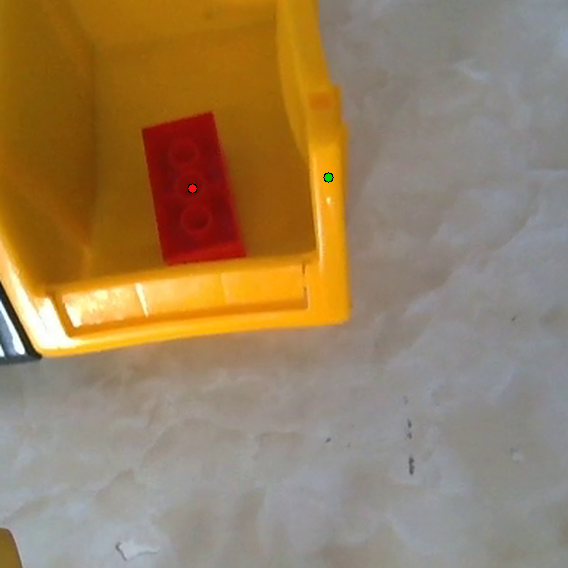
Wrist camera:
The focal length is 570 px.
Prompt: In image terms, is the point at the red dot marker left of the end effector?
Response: yes

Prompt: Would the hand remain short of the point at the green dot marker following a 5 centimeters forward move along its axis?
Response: yes

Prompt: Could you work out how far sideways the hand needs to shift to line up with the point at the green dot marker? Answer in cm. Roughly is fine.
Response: right 1 centimeter

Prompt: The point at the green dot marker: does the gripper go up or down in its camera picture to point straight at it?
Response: up

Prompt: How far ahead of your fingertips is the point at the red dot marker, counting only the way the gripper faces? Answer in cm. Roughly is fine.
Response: ~18 centimeters

